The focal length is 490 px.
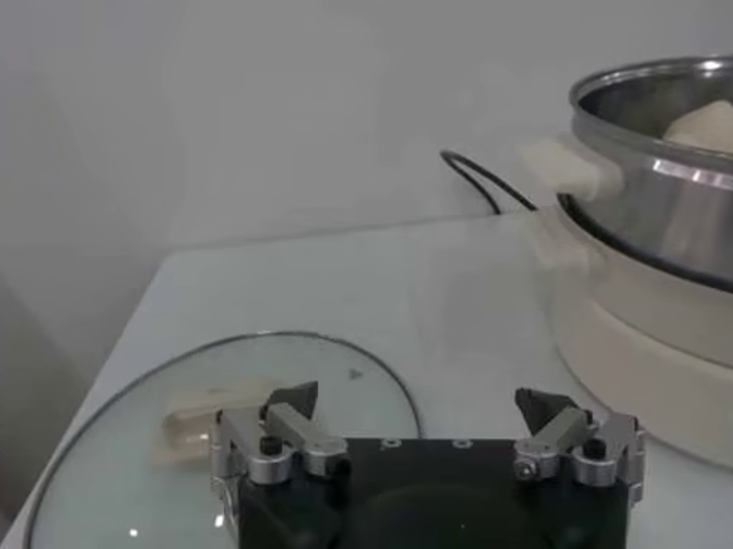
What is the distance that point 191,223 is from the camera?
0.648 meters

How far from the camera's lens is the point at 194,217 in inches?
25.37

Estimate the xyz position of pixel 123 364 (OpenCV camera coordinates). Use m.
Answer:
(-0.233, 0.087, 0.482)

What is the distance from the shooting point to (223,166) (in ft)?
2.010

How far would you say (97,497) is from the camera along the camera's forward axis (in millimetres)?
355

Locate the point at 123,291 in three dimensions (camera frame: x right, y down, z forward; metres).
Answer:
(-0.333, 0.024, 0.690)

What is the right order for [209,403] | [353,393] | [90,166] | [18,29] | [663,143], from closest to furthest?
[663,143], [209,403], [353,393], [18,29], [90,166]

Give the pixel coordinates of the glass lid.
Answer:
(106, 446)

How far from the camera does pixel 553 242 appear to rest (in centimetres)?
35.5

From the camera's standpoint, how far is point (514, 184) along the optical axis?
66.0 cm

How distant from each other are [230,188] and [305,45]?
0.196 meters

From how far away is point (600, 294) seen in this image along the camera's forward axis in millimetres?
344

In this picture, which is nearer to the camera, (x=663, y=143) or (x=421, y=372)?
(x=663, y=143)

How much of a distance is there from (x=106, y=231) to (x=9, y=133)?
14.5 cm

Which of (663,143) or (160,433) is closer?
(663,143)

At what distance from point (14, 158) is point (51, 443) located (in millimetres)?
492

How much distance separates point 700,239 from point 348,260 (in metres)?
0.403

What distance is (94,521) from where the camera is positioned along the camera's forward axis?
13.37 inches
